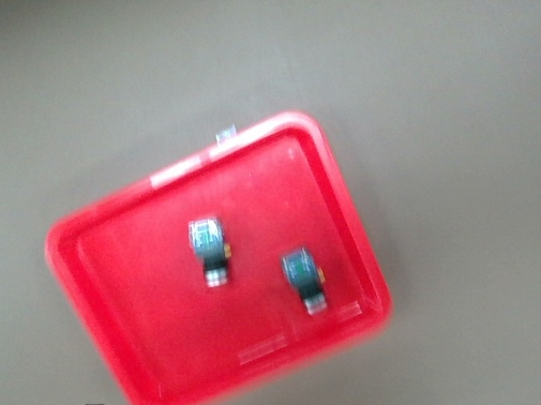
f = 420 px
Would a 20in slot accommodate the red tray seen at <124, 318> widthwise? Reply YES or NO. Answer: YES
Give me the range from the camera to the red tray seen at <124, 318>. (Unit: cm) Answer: Roughly 50.4cm
